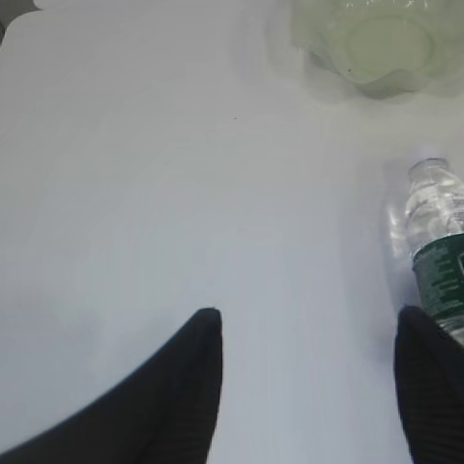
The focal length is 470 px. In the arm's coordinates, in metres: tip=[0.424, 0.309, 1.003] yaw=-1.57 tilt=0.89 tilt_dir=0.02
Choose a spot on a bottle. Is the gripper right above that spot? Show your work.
Bottle: pixel (463, 275)
Spot straight below the gripper: (310, 437)
Offset right in the picture ≈ 0.103 m
Offset up in the picture ≈ 0.093 m
Picture right, in the arm's axes = (cos(yaw), sin(yaw)) = (cos(-1.57), sin(-1.57)) = (0.001, -1.000)
Picture up, in the arm's axes = (-sin(yaw), cos(yaw)) = (1.000, 0.001)
Move = offset right × picture right + offset up × picture up = 0.103 × (0.001, -1.000) + 0.093 × (1.000, 0.001) = (0.093, -0.103) m
Goal = tip + move = (0.424, 0.309) + (0.093, -0.103) = (0.517, 0.206) m
Distance to move = √(0.093² + (-0.103)²) = 0.139 m
Lined up (within 0.02 m)? 0.139 ≥ 0.02, so no
